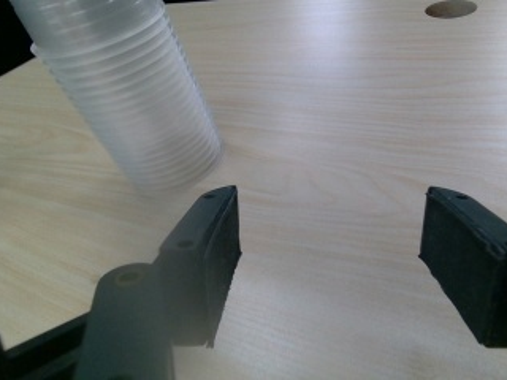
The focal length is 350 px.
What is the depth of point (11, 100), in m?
0.39
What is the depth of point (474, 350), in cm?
12.8
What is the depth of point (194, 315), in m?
0.07
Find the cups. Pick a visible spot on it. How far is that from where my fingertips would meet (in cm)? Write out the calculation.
Where the fingertips would meet: pixel (327, 209), depth ≈ 11.2 cm
Cups: pixel (127, 87), depth ≈ 17.9 cm
Ahead = object depth − fingertip depth = 17.9 − 11.2 = 6.7 cm
Right of the fingertips ≈ -9.9 cm
Down from the fingertips ≈ -6.0 cm
Distance = √(ahead² + right² + down²) = √(6.7² + (-9.9)² + (-6.0)²) = 13.4 cm
